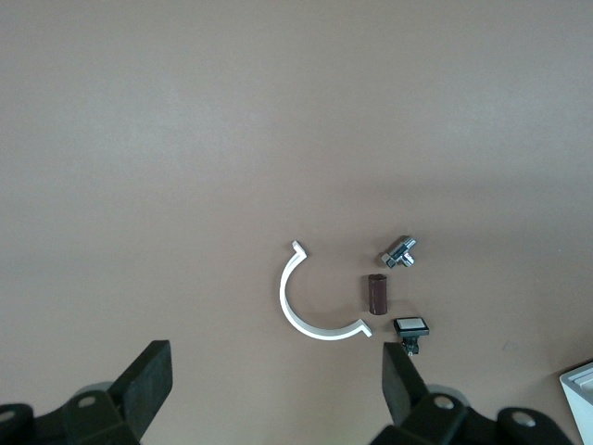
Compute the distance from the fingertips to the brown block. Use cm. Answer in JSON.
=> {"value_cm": 43.2}
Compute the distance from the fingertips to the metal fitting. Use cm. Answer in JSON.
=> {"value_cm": 43.7}
